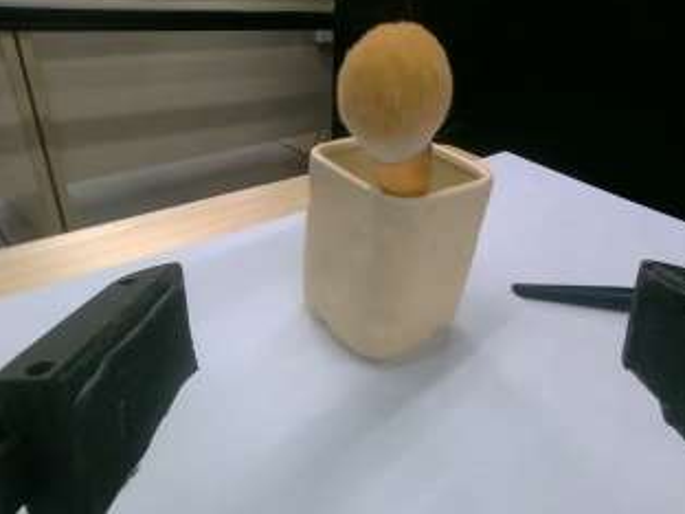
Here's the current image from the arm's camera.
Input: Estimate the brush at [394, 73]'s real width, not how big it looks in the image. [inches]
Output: 1.7
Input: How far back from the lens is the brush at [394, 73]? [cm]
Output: 16.7
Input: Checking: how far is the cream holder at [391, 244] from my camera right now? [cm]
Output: 23.1
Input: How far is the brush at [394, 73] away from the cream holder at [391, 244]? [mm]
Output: 87
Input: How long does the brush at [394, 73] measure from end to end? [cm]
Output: 6.6
